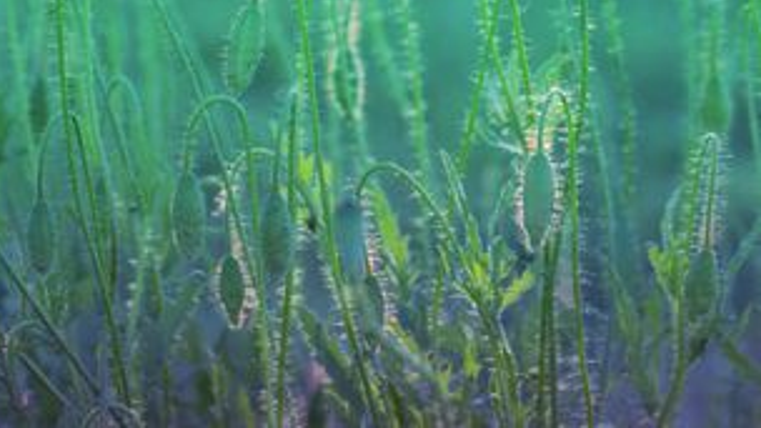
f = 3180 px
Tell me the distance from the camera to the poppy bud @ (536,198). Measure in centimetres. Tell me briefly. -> Close to 69.6 centimetres.
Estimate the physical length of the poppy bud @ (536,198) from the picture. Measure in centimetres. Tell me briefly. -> around 2.1 centimetres
